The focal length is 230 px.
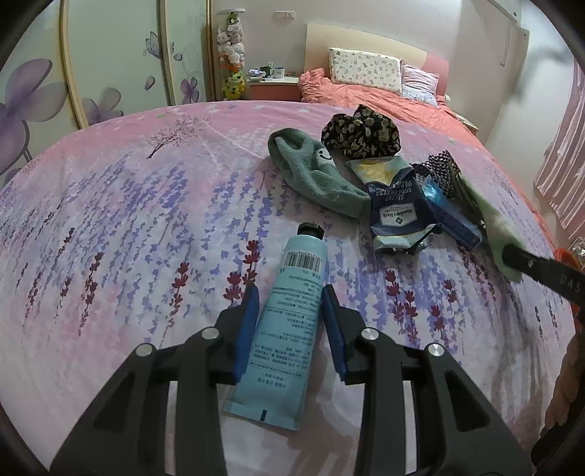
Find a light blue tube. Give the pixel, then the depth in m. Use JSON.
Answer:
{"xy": [285, 322], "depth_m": 0.098}

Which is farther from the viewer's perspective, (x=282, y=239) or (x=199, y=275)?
(x=282, y=239)

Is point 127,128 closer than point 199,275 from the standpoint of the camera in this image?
No

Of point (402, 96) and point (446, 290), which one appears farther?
point (402, 96)

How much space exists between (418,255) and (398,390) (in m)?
0.13

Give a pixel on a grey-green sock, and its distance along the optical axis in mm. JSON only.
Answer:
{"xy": [311, 171], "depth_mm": 174}

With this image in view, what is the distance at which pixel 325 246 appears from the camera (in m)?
0.13

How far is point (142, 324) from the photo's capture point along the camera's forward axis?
0.361ft

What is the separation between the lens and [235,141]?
0.24 metres

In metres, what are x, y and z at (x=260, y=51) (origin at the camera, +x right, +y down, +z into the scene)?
(-0.286, -1.703, 1.505)

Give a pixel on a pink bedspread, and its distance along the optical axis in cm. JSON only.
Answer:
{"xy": [128, 219], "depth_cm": 16.1}

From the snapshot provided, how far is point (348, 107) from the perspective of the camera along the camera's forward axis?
109.7 centimetres

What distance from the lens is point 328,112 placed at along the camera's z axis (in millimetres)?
330

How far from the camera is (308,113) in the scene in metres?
0.32

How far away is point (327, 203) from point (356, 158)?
0.246ft

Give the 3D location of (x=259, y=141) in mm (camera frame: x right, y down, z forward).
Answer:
(-38, -115, 248)

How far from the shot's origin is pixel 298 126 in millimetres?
280

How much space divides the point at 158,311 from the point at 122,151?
0.27 m

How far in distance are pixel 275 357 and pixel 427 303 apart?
0.366ft

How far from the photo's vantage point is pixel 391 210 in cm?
15.4
